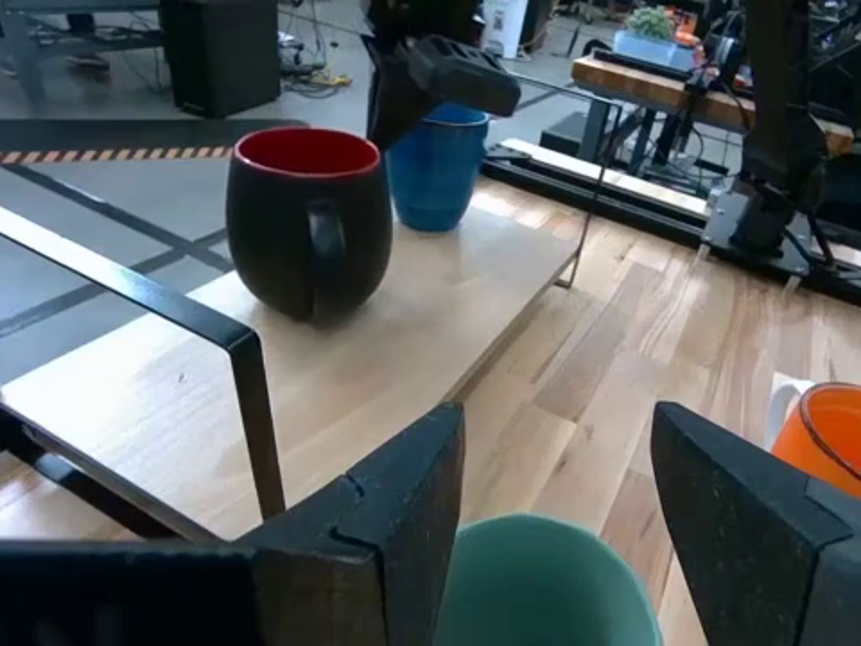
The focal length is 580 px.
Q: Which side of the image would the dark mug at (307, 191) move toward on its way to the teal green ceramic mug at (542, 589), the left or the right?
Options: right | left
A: right
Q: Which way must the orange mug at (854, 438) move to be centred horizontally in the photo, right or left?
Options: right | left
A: left
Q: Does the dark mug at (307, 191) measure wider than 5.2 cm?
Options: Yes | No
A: Yes
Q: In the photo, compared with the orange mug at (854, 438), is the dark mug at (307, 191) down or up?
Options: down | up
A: up
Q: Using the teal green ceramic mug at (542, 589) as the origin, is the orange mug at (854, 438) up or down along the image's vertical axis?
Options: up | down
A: up
